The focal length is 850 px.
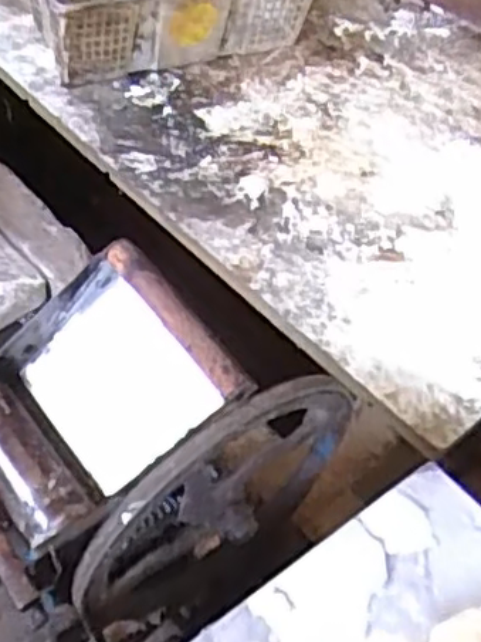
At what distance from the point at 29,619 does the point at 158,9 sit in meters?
0.87

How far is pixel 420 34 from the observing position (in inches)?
61.84

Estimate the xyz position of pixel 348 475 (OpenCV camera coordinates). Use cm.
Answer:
(11.8, 17.0, 101.6)

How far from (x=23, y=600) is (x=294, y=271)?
0.64 meters

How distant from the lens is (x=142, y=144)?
125.3 centimetres

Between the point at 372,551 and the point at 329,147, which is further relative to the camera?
the point at 329,147

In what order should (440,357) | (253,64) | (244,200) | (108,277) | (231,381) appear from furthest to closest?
(253,64), (244,200), (440,357), (108,277), (231,381)

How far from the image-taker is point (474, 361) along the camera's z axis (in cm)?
108.9

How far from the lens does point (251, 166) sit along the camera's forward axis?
4.130 feet

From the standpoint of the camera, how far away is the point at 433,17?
1600 millimetres

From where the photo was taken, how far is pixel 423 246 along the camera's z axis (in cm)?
121.3

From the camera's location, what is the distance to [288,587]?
0.65 meters

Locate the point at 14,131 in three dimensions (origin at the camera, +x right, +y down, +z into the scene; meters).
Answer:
(-0.356, -0.300, 1.301)

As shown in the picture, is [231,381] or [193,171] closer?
[231,381]

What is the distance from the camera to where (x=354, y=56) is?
4.865 ft

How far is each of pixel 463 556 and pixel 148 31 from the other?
915 mm

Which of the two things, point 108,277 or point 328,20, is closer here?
point 108,277

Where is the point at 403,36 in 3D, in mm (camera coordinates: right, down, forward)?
(292, -514, 1553)

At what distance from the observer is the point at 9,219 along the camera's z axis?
1.16 metres

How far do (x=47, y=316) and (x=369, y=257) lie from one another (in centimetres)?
57.2

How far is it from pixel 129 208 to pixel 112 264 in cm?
54.0

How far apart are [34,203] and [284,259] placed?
361 millimetres

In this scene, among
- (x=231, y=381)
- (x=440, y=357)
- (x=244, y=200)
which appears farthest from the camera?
(x=244, y=200)
